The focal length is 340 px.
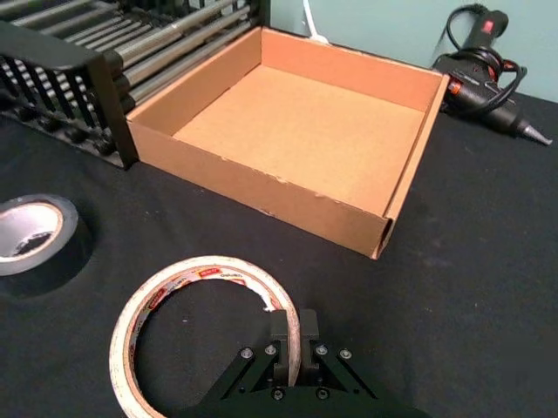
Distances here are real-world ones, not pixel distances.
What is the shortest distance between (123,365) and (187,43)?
244 millimetres

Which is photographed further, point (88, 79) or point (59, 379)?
point (88, 79)

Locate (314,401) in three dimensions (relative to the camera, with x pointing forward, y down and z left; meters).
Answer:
(0.113, 0.062, -0.011)

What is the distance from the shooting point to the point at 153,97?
26.3 centimetres

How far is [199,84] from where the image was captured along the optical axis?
0.304 m

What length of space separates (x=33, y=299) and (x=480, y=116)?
14.84 inches

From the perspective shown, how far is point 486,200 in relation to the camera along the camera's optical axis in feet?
0.848

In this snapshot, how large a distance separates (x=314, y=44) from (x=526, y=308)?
29.4 cm

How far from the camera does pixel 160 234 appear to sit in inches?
8.85

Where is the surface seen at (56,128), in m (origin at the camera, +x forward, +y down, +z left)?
(0.286, -0.072, 0.189)

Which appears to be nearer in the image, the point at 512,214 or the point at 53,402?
the point at 53,402

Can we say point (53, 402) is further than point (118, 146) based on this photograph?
No

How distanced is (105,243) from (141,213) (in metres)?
0.030

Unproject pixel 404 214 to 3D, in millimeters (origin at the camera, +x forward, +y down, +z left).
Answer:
(246, 0, -89)

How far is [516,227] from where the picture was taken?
0.241m

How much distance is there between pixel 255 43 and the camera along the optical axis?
1.196 feet

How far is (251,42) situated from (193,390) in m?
0.327

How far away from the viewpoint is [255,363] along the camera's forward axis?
0.143 metres

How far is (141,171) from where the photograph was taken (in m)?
0.263

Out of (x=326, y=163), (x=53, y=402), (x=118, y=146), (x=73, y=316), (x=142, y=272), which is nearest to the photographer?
(x=53, y=402)

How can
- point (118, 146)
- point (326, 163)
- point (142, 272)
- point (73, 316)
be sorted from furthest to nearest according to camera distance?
1. point (326, 163)
2. point (118, 146)
3. point (142, 272)
4. point (73, 316)

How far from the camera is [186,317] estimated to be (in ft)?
0.618

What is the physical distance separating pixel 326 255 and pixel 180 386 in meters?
0.110
